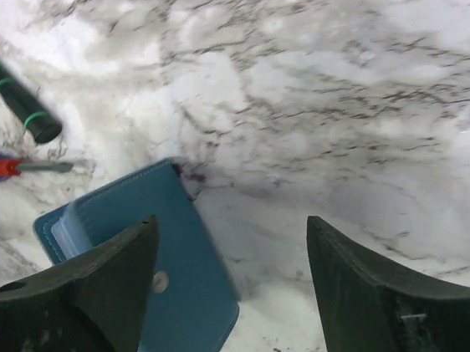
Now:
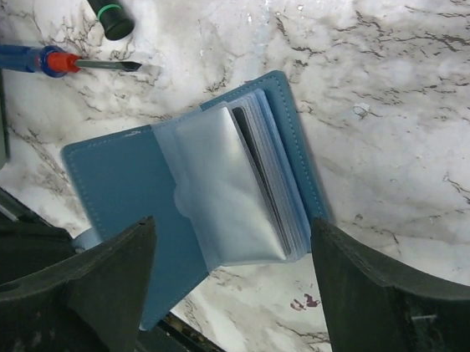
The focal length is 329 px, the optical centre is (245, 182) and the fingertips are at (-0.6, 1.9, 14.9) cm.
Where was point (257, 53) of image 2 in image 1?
[174, 140]
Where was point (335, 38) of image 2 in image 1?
[235, 120]
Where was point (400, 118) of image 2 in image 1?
[309, 182]
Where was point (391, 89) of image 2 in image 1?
[295, 158]
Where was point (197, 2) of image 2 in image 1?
[111, 100]
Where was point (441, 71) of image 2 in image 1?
[331, 138]
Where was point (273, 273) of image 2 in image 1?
[240, 333]
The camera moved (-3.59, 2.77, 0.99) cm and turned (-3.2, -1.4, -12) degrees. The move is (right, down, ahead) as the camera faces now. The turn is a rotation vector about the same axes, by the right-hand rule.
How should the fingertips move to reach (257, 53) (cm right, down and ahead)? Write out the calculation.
Same point in image 1: (174, 140)
Lens distortion: small
Corrected for the turn = (174, 140) rotated by (3.2, 1.4, 12) degrees = (194, 108)
Parallax in x = 194 - 257 = -63 px
Pixels from centre = 194 - 245 = -51 px
Depth = (focal length × move right - pixels from centre × move ahead) / parallax = (329 × (-3.59) - (-51) × 0.99) / (-63) = (-1181.11 - (-50.49)) / (-63) = -1130.62 / (-63) = 17.9 cm
Right of the camera = (x - centre x) × depth / focal length = (257 - 245) × 17.9 / 329 = 0.7 cm
Down from the camera = (y - centre y) × depth / focal length = (53 - 182) × 17.9 / 329 = -7.0 cm
Offset = (right, down, depth) - fingertips = (0.7, -7.0, 17.9) - (-0.6, 1.9, 14.9) = (1.3, -8.9, 3.0) cm
Would closing now pinch that exact spot? no
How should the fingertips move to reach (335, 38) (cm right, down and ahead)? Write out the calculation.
Same point in image 1: (235, 120)
Lens distortion: small
Corrected for the turn = (235, 120) rotated by (3.2, 1.4, 12) degrees = (258, 101)
Parallax in x = 258 - 335 = -77 px
Pixels from centre = 258 - 245 = 13 px
Depth = (focal length × move right - pixels from centre × move ahead) / parallax = (329 × (-3.59) - 13 × 0.99) / (-77) = (-1181.11 - 12.87) / (-77) = -1193.98 / (-77) = 15.5 cm
Right of the camera = (x - centre x) × depth / focal length = (335 - 245) × 15.5 / 329 = 4.2 cm
Down from the camera = (y - centre y) × depth / focal length = (38 - 182) × 15.5 / 329 = -6.8 cm
Offset = (right, down, depth) - fingertips = (4.2, -6.8, 15.5) - (-0.6, 1.9, 14.9) = (4.8, -8.7, 0.6) cm
Would closing now pinch that exact spot? no
